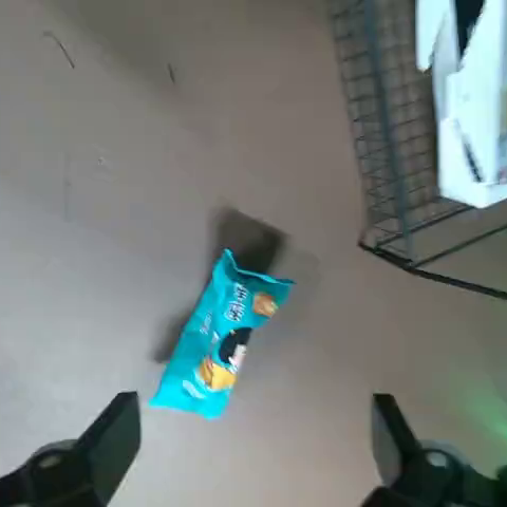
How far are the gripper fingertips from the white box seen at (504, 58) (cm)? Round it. 24 centimetres in a straight line.
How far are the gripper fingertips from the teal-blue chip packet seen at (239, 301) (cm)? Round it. 11 centimetres in a straight line.
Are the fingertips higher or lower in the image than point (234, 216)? In the image, the fingertips appear lower than point (234, 216).
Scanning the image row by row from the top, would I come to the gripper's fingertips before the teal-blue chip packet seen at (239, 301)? No.
